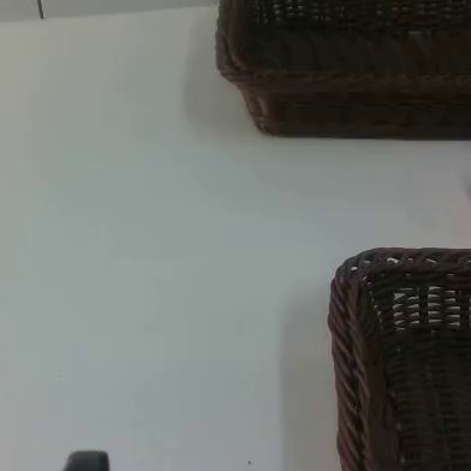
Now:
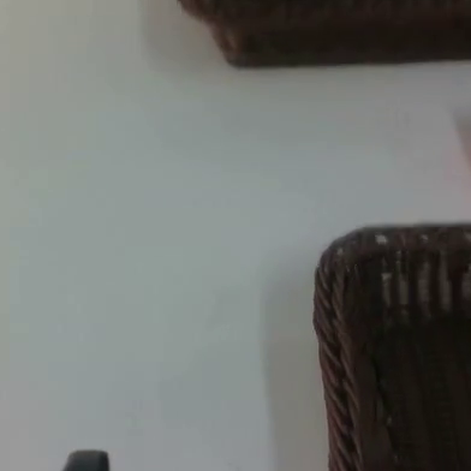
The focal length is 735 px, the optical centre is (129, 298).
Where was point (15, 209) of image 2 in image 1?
[60, 233]
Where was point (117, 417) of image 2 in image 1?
[139, 412]
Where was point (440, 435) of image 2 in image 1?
[446, 443]
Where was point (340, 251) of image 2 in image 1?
[354, 268]
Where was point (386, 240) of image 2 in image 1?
[397, 261]
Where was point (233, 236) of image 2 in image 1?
[257, 266]
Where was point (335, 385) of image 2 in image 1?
[347, 373]
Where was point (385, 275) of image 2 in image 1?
[397, 294]
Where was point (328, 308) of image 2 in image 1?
[343, 310]
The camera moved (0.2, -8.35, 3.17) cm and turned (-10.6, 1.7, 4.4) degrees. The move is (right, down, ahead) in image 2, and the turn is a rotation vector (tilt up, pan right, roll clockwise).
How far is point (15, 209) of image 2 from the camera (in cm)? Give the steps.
Match in image 1: (60, 233)
Lens distortion: small
With the camera's turn undone = (60, 233) rotated by (10.6, -1.7, -4.4) degrees = (25, 98)
Disparity in y = 98 − 209 = -111 px
Pixels from centre = 98 − 298 = -200 px
Depth = (focal length × move down − pixels from centre × move ahead) / disparity = (735 × (-8.35) − (-200) × 3.17) / (-111) = (-6137.25 − (-634)) / (-111) = -5503.25 / (-111) = 49.6 cm
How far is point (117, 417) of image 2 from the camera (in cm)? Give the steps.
Match in image 1: (139, 412)
Lens distortion: small
With the camera's turn undone = (139, 412) rotated by (10.6, -1.7, -4.4) degrees = (121, 275)
Disparity in y = 275 − 417 = -142 px
Pixels from centre = 275 − 298 = -23 px
Depth = (focal length × move down − pixels from centre × move ahead) / disparity = (735 × (-8.35) − (-23) × 3.17) / (-142) = (-6137.25 − (-72.91)) / (-142) = -6064.34 / (-142) = 42.7 cm
